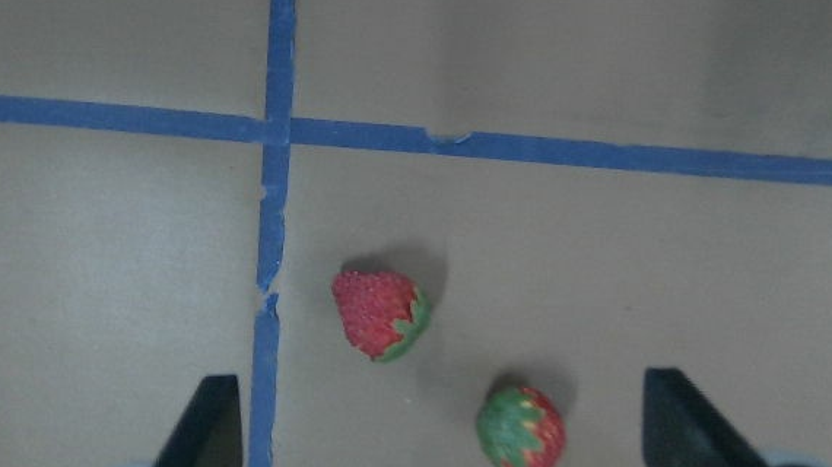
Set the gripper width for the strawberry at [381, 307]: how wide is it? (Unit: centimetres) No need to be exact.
about 3 centimetres
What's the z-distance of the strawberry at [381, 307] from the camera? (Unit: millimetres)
about 234 millimetres
